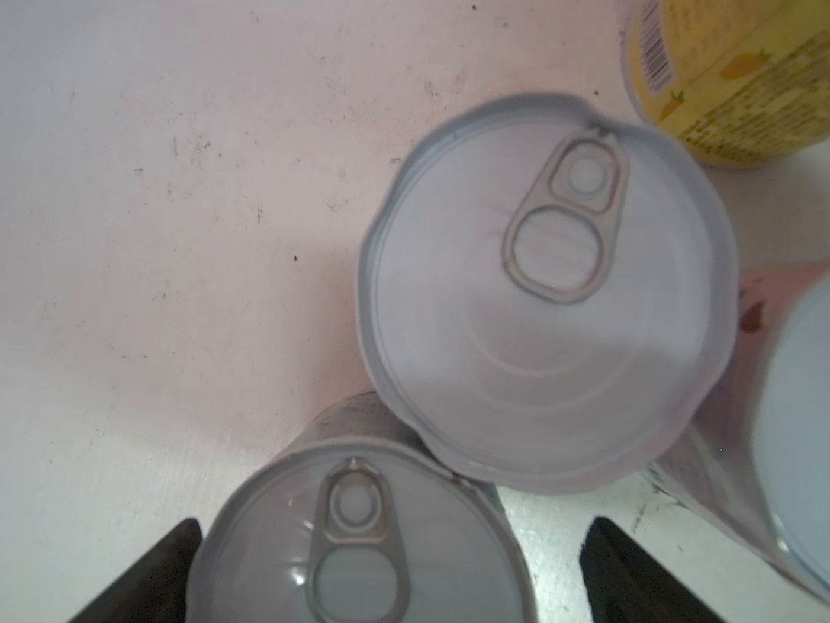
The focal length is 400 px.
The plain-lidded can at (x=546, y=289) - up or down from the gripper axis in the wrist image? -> Up
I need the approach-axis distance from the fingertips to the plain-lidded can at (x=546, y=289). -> 12 millimetres
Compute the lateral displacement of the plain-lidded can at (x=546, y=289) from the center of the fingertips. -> Right by 32 millimetres
